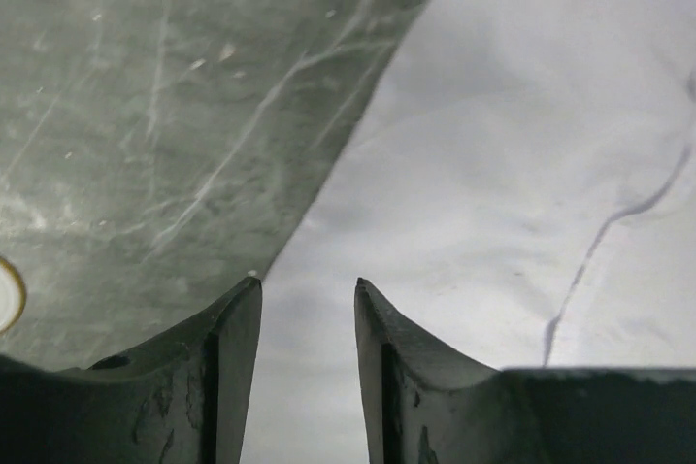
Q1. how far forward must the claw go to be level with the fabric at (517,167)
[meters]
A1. 0.097m

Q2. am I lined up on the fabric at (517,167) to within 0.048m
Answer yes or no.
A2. no

